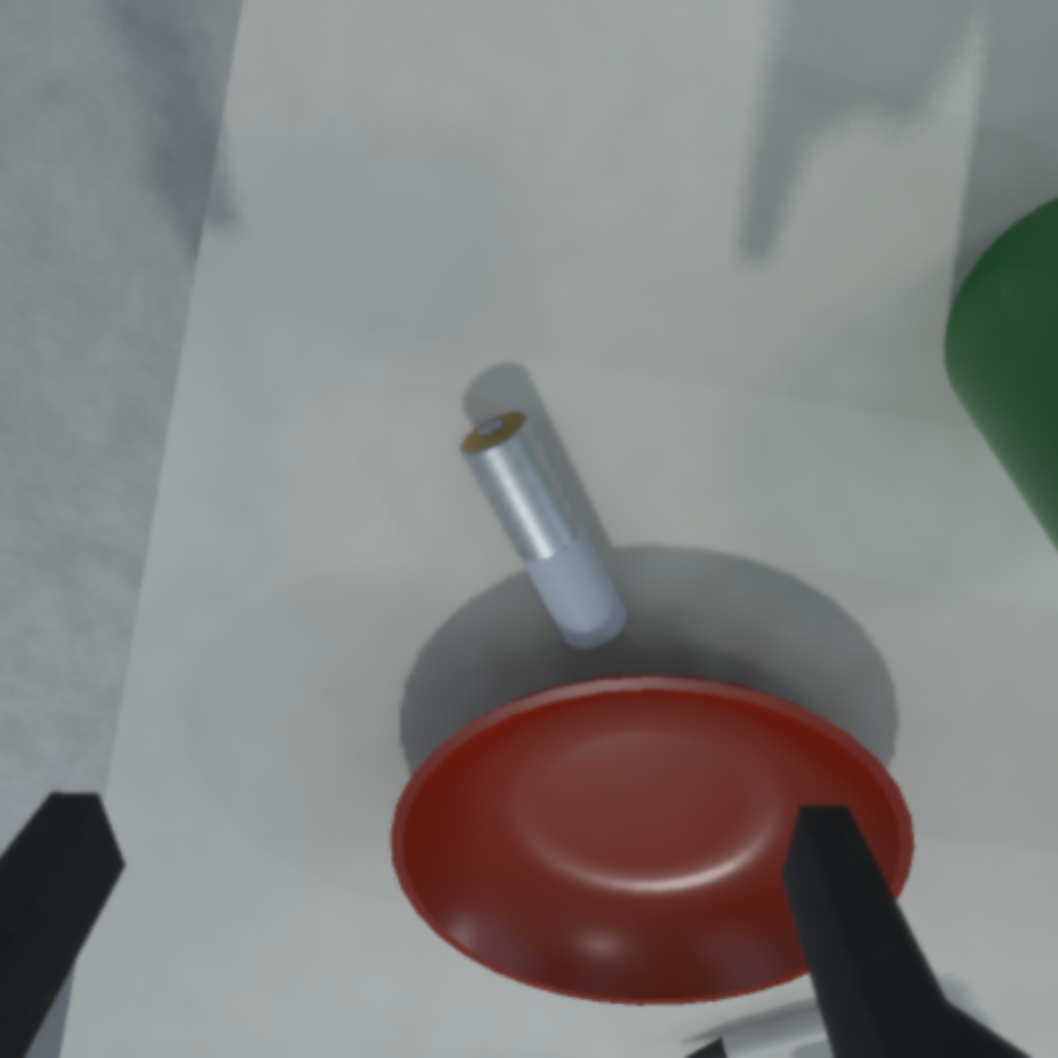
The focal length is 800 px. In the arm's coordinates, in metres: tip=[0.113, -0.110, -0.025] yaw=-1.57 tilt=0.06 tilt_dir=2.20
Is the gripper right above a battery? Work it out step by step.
Battery: at (543, 527)
Going straight down, the gripper lands at: (503, 529)
Error right in the image ≈ 0.008 m
Error up in the image ≈ 0.003 m
Image right, in the arm's axes = (cos(yaw), sin(yaw)) = (cos(-1.57), sin(-1.57)) = (0.001, -1.000)
Image up, in the arm's axes = (-sin(yaw), cos(yaw)) = (1.000, 0.001)
Move = error right × image right + error up × image up = 0.008 × (0.001, -1.000) + 0.003 × (1.000, 0.001) = (0.003, -0.008) m
Goal = tip + move = (0.113, -0.110) + (0.003, -0.008) = (0.116, -0.118) m
Distance to move = √(0.003² + (-0.008)²) = 0.009 m
Lined up (within 0.02 m)? 0.009 < 0.02, so yes
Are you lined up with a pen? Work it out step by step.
Pen: at (766, 1036)
Going straight down, the gripper lands at: (503, 529)
Error right in the image ≈ 0.085 m
Error up in the image ≈ -0.192 m
Image right, in the arm's axes = (cos(yaw), sin(yaw)) = (cos(-1.57), sin(-1.57)) = (0.001, -1.000)
Image up, in the arm's axes = (-sin(yaw), cos(yaw)) = (1.000, 0.001)
Move = error right × image right + error up × image up = 0.085 × (0.001, -1.000) + (-0.192) × (1.000, 0.001) = (-0.192, -0.085) m
Goal = tip + move = (0.113, -0.110) + (-0.192, -0.085) = (-0.079, -0.195) m
Distance to move = √((-0.192)² + (-0.085)²) = 0.210 m
Lined up (within 0.02 m)? 0.210 ≥ 0.02, so no
